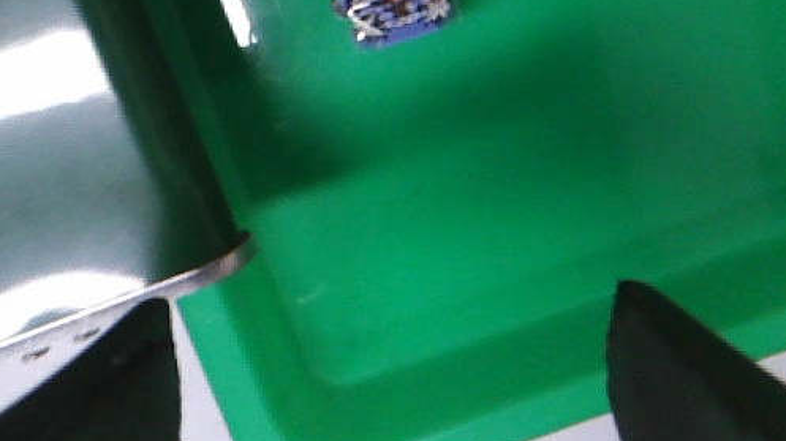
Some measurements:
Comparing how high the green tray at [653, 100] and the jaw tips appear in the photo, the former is higher.
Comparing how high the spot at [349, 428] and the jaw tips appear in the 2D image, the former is lower.
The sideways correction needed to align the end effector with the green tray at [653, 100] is 3.3 in to the right.
